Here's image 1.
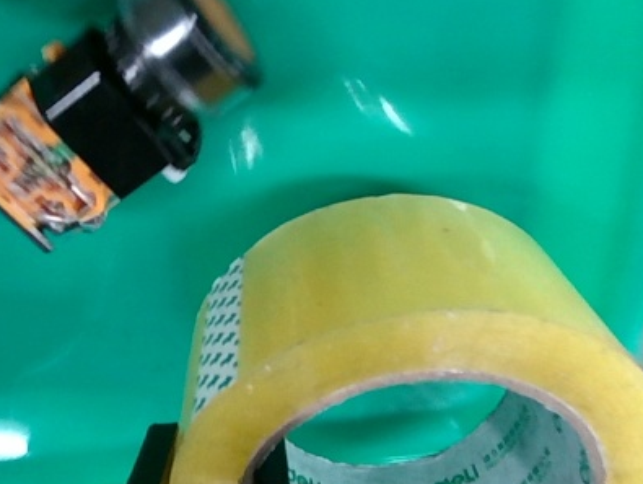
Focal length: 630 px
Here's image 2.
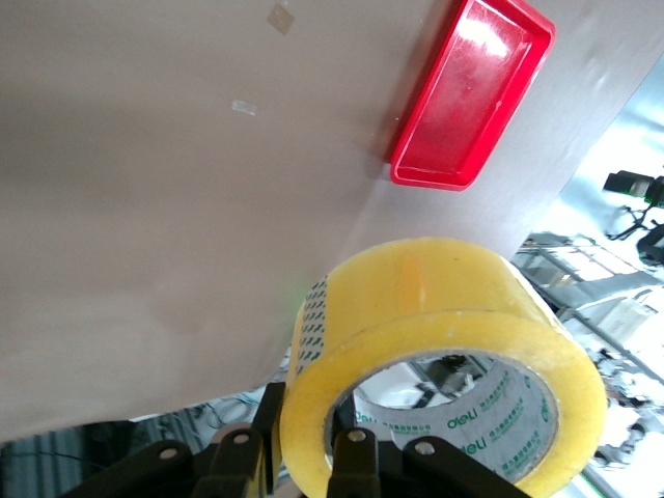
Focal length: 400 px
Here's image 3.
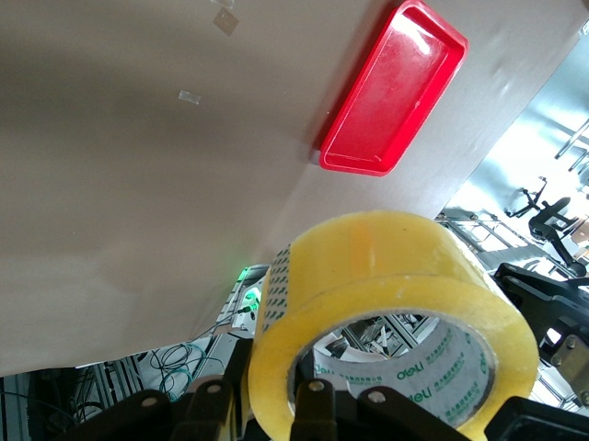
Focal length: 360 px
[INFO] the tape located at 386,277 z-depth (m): 0.11
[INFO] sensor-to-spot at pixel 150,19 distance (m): 0.43
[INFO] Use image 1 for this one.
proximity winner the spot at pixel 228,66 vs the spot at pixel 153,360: spot at pixel 228,66
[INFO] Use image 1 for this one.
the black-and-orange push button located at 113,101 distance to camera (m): 0.13
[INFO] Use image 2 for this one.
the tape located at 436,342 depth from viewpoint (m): 0.11
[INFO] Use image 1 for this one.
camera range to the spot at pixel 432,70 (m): 0.17
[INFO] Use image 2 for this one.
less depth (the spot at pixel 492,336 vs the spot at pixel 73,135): spot at pixel 492,336
